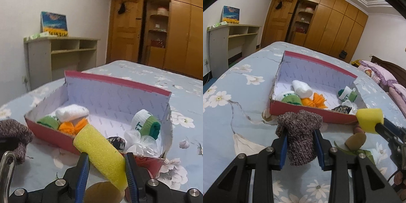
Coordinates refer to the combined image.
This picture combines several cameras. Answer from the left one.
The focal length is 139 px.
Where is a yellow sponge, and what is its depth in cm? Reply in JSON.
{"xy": [101, 153], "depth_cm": 11.9}
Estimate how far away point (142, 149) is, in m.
0.227
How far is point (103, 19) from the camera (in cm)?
253.6
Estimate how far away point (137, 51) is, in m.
2.797
